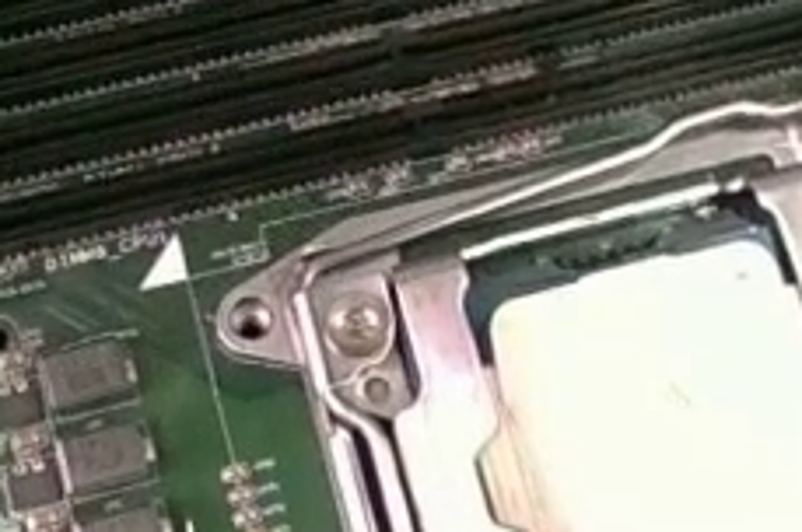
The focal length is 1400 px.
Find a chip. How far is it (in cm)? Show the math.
Position in the image: (92, 376)
Opposite edges: (42, 387), (133, 364)
Size in the image = sqrt((133 - 42)^2 + (387 - 364)^2) = 94 px
True size ≈ 1.1 cm
Depth = focal length * true size / size in the image = 1400 * 1.1 / 94 = 16.4 cm
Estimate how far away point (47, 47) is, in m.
0.19
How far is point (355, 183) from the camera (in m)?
0.18
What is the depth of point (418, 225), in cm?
18.0
